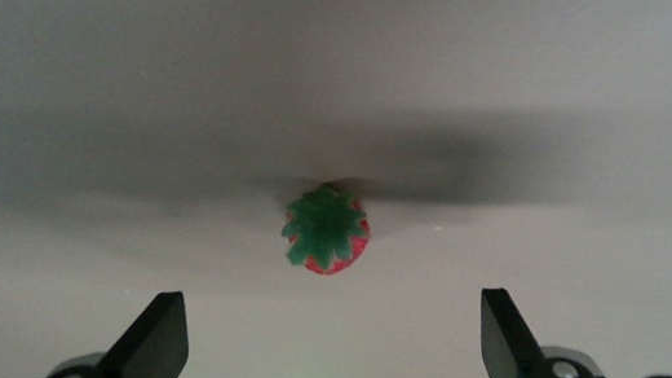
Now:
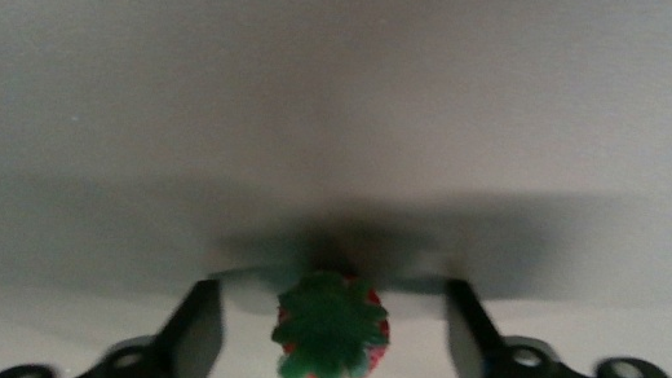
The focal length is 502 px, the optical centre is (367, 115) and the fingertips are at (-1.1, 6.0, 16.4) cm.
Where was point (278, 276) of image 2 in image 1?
[286, 191]
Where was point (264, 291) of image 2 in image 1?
[275, 205]
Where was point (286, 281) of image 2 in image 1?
[292, 194]
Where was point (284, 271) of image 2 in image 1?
[291, 186]
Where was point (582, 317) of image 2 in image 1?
[536, 219]
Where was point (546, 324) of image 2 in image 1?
[507, 226]
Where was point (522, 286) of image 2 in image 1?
[484, 193]
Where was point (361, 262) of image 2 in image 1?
[351, 177]
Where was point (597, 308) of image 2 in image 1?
[547, 210]
